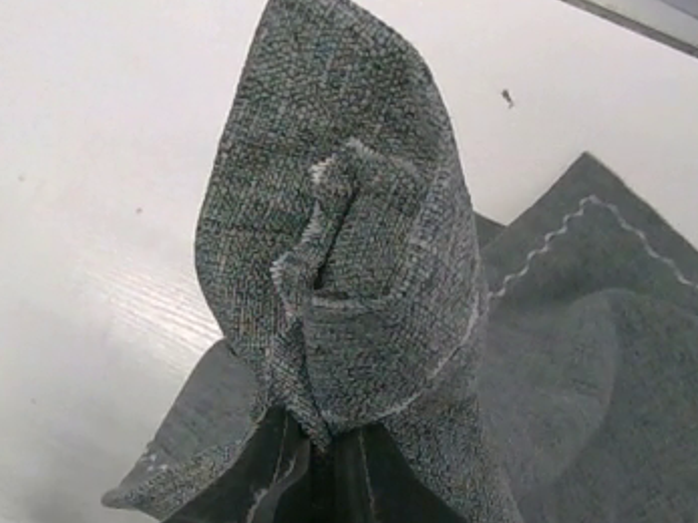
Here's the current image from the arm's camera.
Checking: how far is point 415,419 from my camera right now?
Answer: 129 mm
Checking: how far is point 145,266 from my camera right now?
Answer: 457 mm
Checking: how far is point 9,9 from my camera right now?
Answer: 498 mm
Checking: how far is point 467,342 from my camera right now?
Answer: 133 mm
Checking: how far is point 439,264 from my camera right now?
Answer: 125 mm
